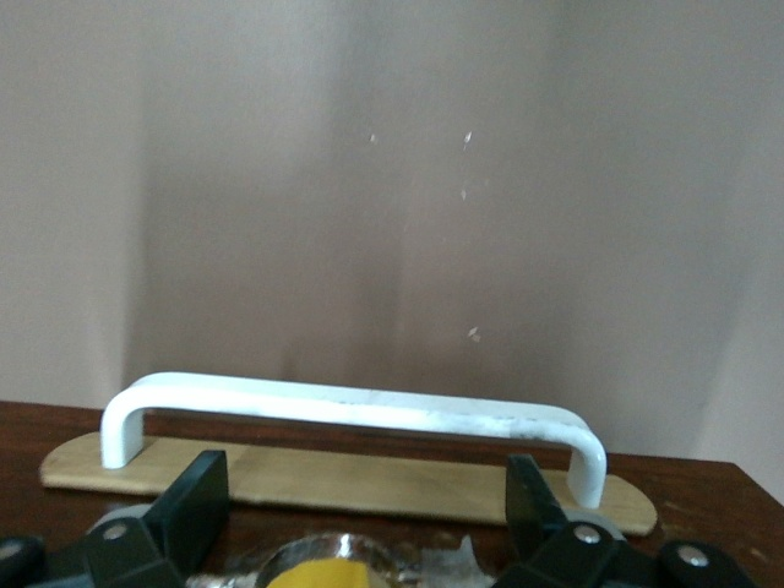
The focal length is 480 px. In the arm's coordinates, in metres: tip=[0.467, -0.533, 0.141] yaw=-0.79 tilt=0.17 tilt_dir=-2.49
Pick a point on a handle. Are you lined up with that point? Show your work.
Handle: pixel (355, 410)
Spot straight below the gripper: (366, 478)
Offset right in the image: about -0.002 m
Offset up in the image: about 0.028 m
Image right, in the arm's axes = (cos(yaw), sin(yaw)) = (cos(-0.79), sin(-0.79)) = (0.704, -0.710)
Image up, in the arm's axes = (-sin(yaw), cos(yaw)) = (0.710, 0.704)
Move = offset right * image right + offset up * image up = -0.002 * (0.704, -0.710) + 0.028 * (0.710, 0.704) = (0.018, 0.021) m
New position = tip + move = (0.467, -0.533) + (0.018, 0.021) = (0.485, -0.512) m
Length of the move = sqrt(0.018^2 + 0.021^2) = 0.028 m
Lined up (within 0.02 m)? 0.028 >= 0.02, so no
